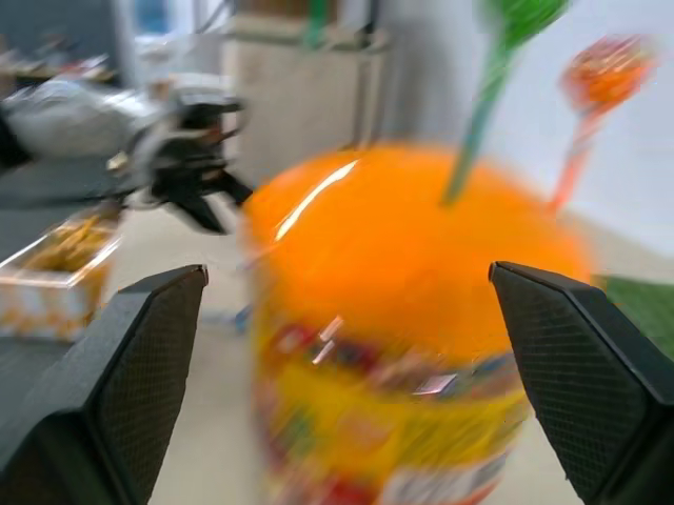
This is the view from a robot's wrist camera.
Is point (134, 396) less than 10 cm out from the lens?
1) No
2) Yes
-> 2
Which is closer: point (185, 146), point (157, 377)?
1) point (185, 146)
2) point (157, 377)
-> 2
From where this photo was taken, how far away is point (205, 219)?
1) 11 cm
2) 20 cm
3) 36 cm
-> 3
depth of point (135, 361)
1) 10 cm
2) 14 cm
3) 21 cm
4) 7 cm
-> 4
